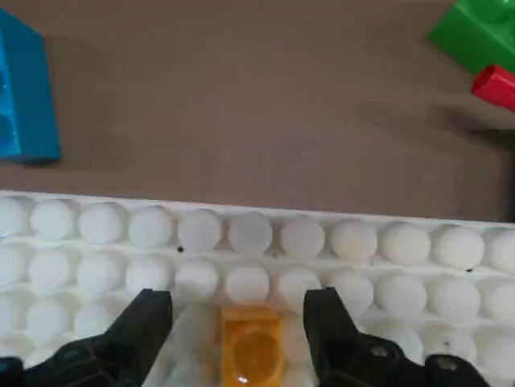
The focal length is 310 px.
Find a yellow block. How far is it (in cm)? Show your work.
Location: (251, 344)
Endpoints: (221, 345), (282, 345)
Span in pixels = 282 - 221 = 61 px
Real span: about 3.1 cm
Distance from the camera = focal length * real span / span in pixels = 310 * 3.1 / 61 = 15.8 cm
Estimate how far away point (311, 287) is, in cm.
18.7
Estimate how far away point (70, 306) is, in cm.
20.1
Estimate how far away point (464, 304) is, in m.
0.184
